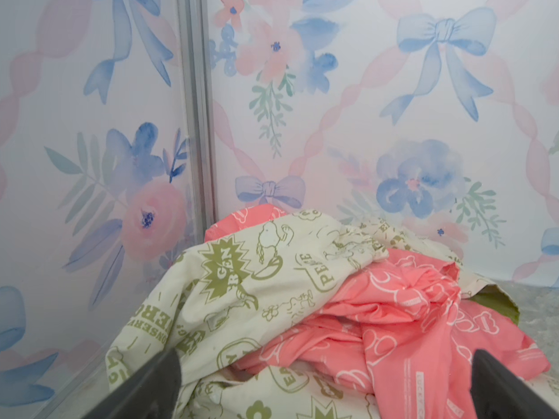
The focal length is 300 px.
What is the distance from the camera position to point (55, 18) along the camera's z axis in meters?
0.329

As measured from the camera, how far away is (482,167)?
0.458m

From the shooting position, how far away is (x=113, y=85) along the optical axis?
40.8 centimetres

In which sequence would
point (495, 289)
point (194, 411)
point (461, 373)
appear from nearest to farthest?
point (461, 373) → point (194, 411) → point (495, 289)

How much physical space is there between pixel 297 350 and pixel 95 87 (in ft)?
1.179

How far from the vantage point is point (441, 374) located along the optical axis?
8.54 inches

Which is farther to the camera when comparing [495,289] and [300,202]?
[300,202]

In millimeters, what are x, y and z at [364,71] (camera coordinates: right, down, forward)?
(142, -213, 468)

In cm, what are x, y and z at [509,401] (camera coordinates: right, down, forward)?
(5.6, 4.4, 6.7)

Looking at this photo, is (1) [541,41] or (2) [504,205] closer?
(1) [541,41]

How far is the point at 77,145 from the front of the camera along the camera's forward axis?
0.374 m

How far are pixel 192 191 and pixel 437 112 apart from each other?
0.462 meters

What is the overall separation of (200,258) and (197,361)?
0.272 ft

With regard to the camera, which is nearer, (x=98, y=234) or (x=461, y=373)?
(x=461, y=373)

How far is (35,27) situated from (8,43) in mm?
31

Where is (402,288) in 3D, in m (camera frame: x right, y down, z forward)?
(0.113, 0.067, 0.263)

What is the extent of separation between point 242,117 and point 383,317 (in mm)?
419

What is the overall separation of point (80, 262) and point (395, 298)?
36.7cm

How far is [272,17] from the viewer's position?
0.485 metres

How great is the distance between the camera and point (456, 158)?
0.466 metres

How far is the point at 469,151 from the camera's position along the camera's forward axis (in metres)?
0.456

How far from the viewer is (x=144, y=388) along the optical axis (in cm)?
8.4

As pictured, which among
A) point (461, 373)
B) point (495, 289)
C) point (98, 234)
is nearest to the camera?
point (461, 373)
